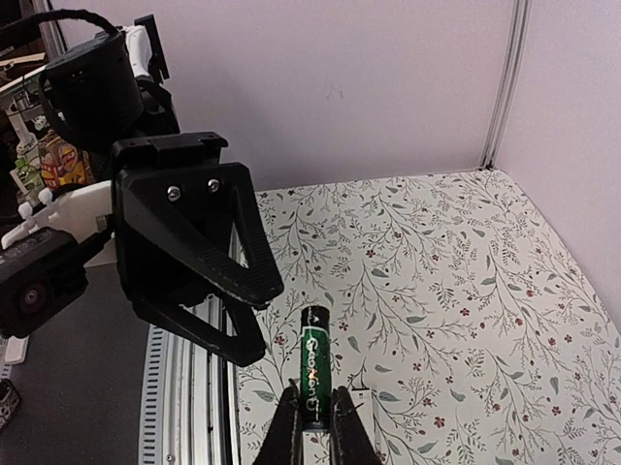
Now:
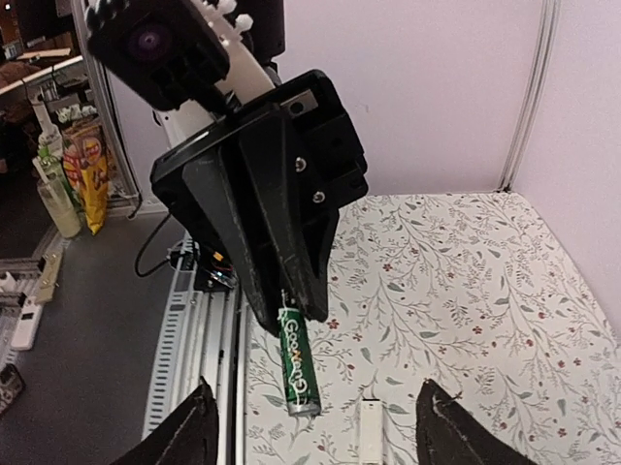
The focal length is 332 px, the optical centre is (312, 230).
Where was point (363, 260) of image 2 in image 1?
[345, 247]
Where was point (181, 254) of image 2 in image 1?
hidden
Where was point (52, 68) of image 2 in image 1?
[23, 77]
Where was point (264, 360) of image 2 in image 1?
hidden
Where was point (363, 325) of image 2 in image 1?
[349, 314]
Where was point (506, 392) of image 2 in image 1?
[498, 373]
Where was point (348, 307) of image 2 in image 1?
[333, 296]
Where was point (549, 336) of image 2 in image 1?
[538, 314]
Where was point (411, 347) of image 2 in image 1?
[399, 333]
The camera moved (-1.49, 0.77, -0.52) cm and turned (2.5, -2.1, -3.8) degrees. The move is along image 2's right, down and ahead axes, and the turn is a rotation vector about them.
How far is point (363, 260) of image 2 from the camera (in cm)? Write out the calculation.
Match in image 1: (345, 247)
Lens distortion: small
Corrected for the turn = (345, 247) rotated by (-2.5, 2.1, 3.8) degrees = (356, 264)
Disparity in x = 356 - 363 = -7 px, too small to triangulate
Estimated depth ≈ 63.2 cm
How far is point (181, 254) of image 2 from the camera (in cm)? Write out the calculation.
Match in image 1: hidden, so can't triangulate
Estimated depth ≈ 64.4 cm
